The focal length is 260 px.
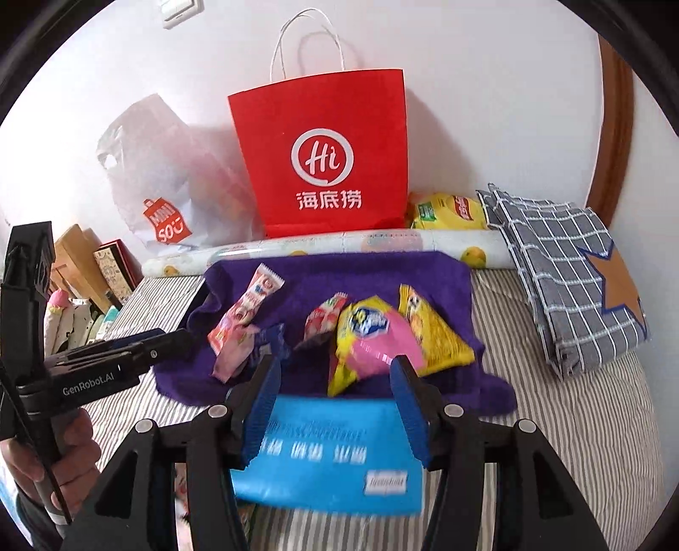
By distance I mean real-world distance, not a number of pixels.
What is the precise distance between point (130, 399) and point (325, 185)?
1.317ft

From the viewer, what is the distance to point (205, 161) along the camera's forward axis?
34.1cm

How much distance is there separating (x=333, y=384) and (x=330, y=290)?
0.145 m

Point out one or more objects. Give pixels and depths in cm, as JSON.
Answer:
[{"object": "yellow chip packet", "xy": [433, 335], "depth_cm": 20.4}, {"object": "printed roll", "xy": [340, 246], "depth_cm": 35.0}, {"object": "red paper bag", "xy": [323, 157], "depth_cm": 31.3}, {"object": "purple towel", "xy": [382, 271], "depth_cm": 34.3}, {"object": "blue package", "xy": [331, 454], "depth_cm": 14.8}, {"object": "long pink candy packet", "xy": [246, 310], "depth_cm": 30.5}]

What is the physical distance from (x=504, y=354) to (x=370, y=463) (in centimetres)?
20.3

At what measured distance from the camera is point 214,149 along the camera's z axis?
39.4 centimetres

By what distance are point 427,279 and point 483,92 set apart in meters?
0.338

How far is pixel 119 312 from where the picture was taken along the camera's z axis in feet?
1.248

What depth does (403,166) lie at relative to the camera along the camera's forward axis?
0.993 feet

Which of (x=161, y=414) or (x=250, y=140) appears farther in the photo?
(x=250, y=140)

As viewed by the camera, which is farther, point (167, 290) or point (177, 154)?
point (167, 290)

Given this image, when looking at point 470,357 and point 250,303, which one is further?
point 250,303

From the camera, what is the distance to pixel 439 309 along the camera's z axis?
28.4 centimetres

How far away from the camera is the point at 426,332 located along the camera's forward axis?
0.671 feet

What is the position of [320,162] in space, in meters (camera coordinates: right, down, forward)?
(-0.020, -0.178, 0.319)

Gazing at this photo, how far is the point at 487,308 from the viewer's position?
11.67 inches

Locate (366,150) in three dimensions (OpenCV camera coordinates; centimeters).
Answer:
(3.9, -18.4, 29.6)

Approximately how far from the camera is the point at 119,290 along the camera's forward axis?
2.220 ft
